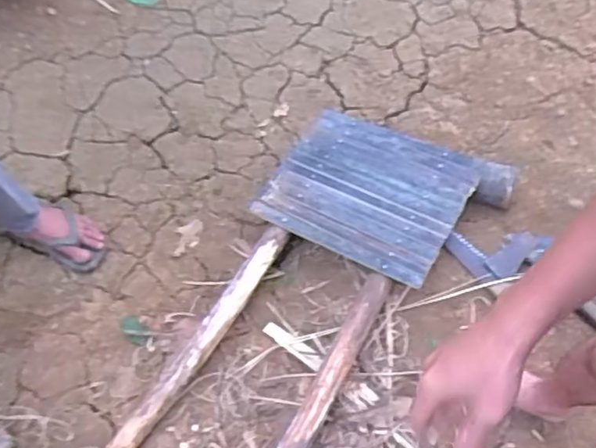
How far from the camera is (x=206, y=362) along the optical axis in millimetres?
1242

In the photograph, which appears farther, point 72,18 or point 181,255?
point 72,18

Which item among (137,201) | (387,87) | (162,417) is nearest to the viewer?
(162,417)

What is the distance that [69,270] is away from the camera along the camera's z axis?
4.317 ft

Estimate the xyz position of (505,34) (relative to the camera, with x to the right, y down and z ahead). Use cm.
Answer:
(58.7, -53.4, 167.5)

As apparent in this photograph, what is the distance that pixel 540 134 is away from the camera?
1483mm

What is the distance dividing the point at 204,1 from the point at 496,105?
2.968 feet

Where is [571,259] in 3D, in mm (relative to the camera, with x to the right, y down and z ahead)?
(203, 27, 442)

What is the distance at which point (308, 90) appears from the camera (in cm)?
160.0

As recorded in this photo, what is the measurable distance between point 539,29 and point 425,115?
1.545 ft

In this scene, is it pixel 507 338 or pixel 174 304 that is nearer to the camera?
pixel 507 338

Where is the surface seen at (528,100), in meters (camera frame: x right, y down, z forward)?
(0.597, -0.320, 1.535)

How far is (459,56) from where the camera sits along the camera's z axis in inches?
64.42

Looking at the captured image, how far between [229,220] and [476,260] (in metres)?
0.576

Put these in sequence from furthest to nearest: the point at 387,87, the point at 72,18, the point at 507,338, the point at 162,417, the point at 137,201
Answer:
the point at 72,18 > the point at 387,87 > the point at 137,201 > the point at 162,417 > the point at 507,338

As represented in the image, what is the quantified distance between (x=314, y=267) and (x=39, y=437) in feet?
2.164

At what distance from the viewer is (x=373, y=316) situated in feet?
4.004

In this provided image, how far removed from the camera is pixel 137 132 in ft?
5.090

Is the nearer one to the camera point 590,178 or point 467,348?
point 467,348

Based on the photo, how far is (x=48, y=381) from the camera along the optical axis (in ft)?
3.967

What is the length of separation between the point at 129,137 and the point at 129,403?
685mm

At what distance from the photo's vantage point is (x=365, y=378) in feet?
3.966

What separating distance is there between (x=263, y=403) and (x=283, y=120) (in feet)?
2.407
